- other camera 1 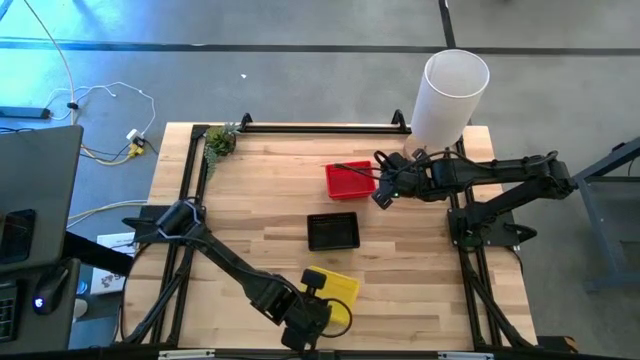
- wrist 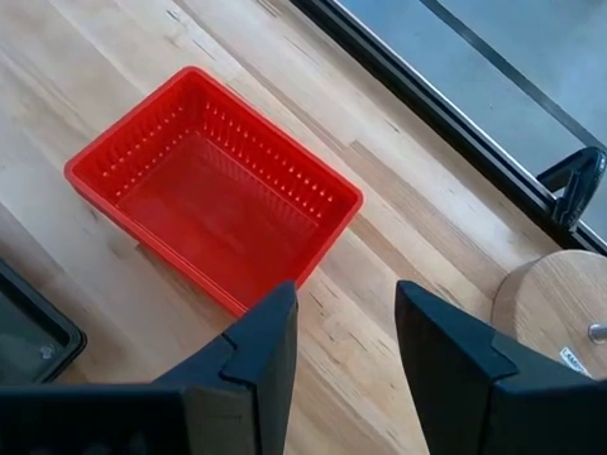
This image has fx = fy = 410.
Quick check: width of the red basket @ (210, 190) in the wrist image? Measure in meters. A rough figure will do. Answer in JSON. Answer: {"estimate_m": 0.16}
